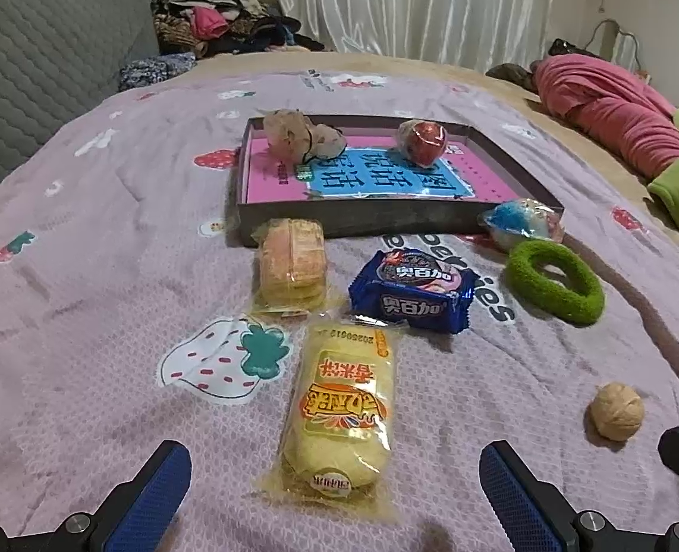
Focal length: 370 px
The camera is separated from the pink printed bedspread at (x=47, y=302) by 0.20 m.
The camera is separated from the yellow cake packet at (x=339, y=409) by 0.14 m.
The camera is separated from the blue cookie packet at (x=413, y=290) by 0.20 m.
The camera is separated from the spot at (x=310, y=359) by 0.17 m.
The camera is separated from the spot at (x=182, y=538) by 0.11 m.
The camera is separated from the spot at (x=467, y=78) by 1.18 m.
